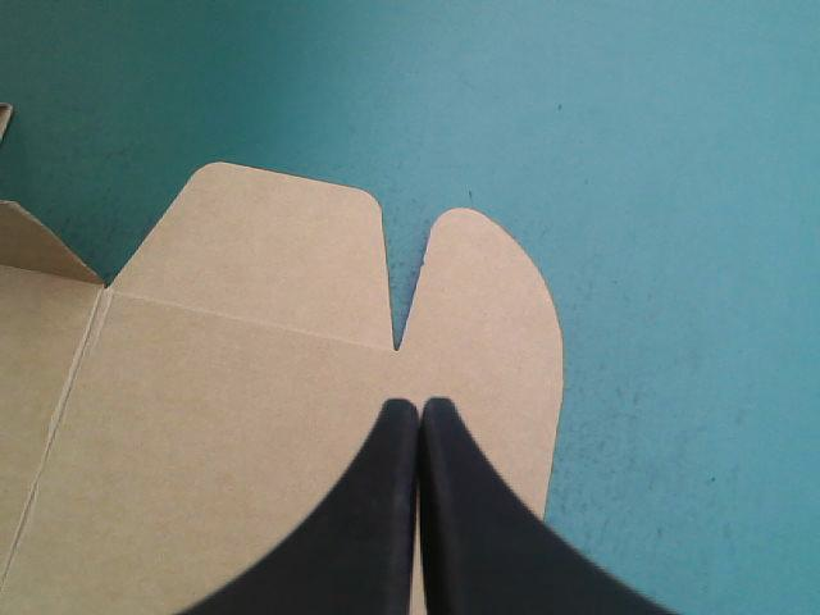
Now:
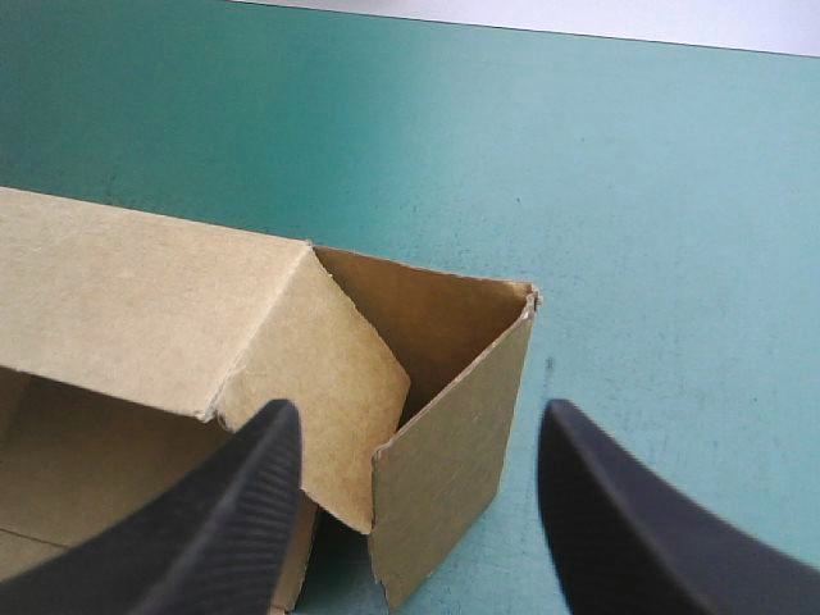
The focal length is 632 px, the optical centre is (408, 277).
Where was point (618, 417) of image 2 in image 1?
[556, 494]
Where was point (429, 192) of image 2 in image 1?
[361, 177]
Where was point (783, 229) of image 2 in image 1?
[785, 255]
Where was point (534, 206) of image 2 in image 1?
[490, 206]
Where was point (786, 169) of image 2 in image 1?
[803, 168]
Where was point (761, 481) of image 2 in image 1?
[702, 577]
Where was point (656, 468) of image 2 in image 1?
[590, 558]
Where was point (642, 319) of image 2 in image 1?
[600, 369]
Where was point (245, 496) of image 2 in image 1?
on the gripper
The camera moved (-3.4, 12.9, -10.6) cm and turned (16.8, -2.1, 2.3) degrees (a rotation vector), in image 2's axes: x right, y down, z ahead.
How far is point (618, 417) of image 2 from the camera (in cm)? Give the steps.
In image 1: (556, 494)
Lens distortion: small
With the camera's turn undone = (556, 494) rotated by (-16.8, 2.1, -2.3) degrees = (622, 728)
Disparity in y = 728 - 417 = 311 px
Pixels from centre = 728 - 277 = 451 px
Depth = (focal length * move down - pixels from centre * move ahead) / disparity = (632 * 12.9 - 451 * (-10.6)) / 311 = (8152.8 - (-4780.6)) / 311 = 12933.4 / 311 = 41.6 cm
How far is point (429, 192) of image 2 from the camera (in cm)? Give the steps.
In image 1: (361, 177)
Lens distortion: small
With the camera's turn undone = (361, 177) rotated by (-16.8, 2.1, -2.3) degrees = (384, 365)
Disparity in y = 365 - 192 = 173 px
Pixels from centre = 365 - 277 = 88 px
Depth = (focal length * move down - pixels from centre * move ahead) / disparity = (632 * 12.9 - 88 * (-10.6)) / 173 = (8152.8 - (-932.8)) / 173 = 9085.6 / 173 = 52.5 cm
